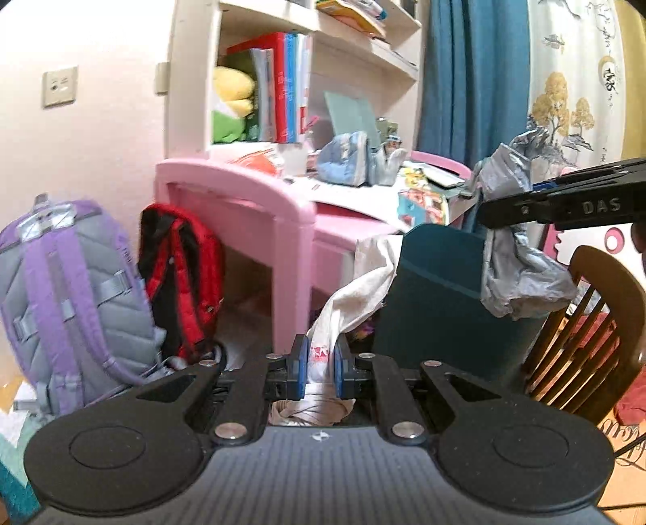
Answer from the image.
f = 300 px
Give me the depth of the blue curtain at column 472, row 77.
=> about 100.9 centimeters
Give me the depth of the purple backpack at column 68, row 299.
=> about 41.7 centimeters
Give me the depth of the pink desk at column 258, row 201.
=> about 42.0 centimeters
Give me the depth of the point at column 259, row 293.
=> about 104.2 centimeters
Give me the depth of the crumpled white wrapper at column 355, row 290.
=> about 14.5 centimeters
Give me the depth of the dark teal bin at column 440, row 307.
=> about 30.8 centimeters
